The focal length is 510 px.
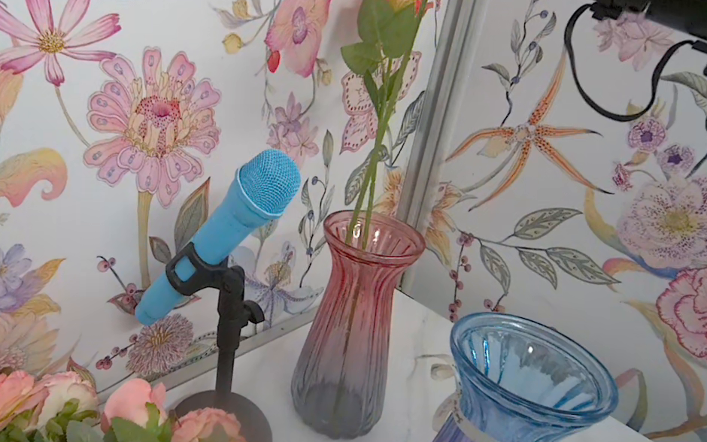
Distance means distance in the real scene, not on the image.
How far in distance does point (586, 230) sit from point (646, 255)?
7.0 cm

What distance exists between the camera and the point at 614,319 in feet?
2.481

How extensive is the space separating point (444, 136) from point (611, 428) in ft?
1.399

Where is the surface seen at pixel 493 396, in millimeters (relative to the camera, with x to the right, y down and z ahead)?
(81, 101, 336)

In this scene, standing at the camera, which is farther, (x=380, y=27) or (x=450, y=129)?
(x=450, y=129)

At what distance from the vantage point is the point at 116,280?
0.484m

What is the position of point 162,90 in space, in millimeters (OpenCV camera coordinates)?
(-182, -116, 453)

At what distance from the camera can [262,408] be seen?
1.835 ft

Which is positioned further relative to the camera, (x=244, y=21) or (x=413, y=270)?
(x=413, y=270)

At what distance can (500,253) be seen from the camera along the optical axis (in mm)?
837

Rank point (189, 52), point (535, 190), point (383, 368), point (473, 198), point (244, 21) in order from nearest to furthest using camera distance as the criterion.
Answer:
point (189, 52)
point (244, 21)
point (383, 368)
point (535, 190)
point (473, 198)

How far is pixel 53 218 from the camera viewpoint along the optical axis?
0.409 m

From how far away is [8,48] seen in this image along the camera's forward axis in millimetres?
337

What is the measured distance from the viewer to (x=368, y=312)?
0.506 m

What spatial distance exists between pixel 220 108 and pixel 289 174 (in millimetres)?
173

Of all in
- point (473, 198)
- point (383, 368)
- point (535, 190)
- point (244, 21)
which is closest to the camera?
point (244, 21)

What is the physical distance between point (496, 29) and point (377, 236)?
0.398m

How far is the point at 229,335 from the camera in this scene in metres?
0.450

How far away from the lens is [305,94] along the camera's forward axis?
24.10 inches

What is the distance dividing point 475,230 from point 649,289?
0.743 feet

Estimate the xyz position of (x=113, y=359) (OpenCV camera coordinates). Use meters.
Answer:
(-0.267, 0.145, 0.517)

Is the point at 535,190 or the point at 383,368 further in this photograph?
the point at 535,190

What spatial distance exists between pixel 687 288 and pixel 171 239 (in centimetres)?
61.1
